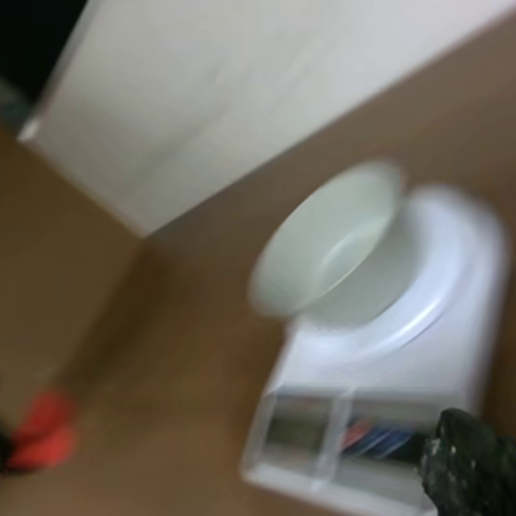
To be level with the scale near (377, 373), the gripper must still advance 6 inches.
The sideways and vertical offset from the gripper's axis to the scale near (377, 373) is 4 inches to the right and 4 inches down.
